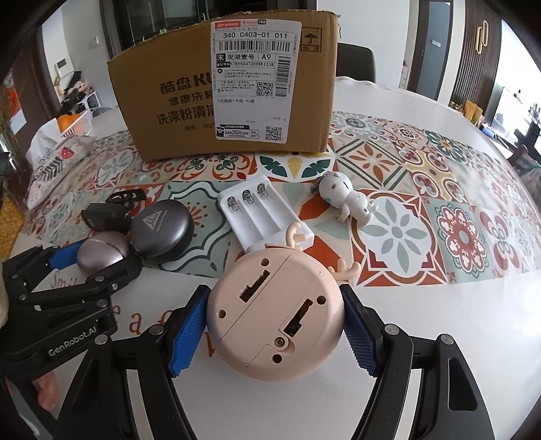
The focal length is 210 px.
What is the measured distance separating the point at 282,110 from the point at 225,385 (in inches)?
8.87

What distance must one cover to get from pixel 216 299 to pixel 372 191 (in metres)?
0.172

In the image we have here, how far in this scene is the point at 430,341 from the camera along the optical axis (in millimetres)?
63

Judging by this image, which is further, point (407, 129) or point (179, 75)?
point (407, 129)

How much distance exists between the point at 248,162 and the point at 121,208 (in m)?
0.141

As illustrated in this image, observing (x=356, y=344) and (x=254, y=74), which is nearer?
(x=356, y=344)

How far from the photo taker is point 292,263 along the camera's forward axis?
0.102 meters

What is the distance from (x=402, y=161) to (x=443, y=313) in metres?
0.187

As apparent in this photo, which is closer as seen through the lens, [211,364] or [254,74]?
[211,364]

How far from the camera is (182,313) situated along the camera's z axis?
0.281 feet

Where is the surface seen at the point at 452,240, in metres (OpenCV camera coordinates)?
(0.177, 0.007, 0.149)

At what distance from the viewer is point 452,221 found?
0.162 metres

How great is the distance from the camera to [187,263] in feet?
0.496

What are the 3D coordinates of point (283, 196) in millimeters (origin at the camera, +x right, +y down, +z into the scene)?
(9, -33, 186)

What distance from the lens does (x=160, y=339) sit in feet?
0.219

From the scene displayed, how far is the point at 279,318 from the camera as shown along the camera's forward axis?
0.089m

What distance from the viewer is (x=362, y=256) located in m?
0.148

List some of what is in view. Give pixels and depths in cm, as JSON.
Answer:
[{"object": "small white figurine keychain", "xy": [348, 200], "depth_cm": 15.5}, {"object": "round beige deer-antler gadget", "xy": [276, 311], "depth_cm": 9.1}]
